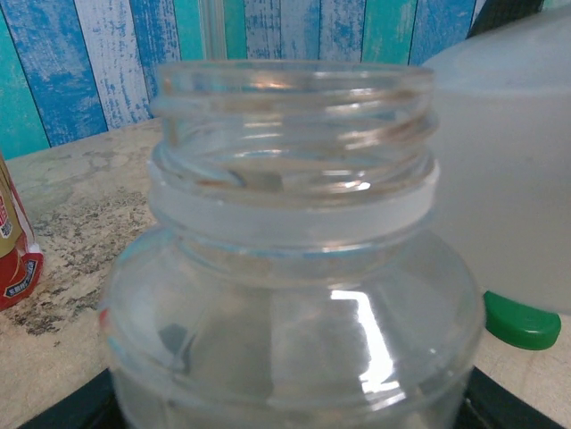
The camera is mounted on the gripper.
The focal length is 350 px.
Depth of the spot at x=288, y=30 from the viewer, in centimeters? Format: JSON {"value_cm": 64.6}
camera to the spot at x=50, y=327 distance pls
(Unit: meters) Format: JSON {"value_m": 0.199}
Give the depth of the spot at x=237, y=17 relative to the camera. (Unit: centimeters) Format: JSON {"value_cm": 68.5}
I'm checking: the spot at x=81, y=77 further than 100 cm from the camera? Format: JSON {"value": false}
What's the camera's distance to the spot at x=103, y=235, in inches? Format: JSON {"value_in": 11.2}
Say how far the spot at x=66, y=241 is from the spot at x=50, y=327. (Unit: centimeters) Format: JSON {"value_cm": 9.7}
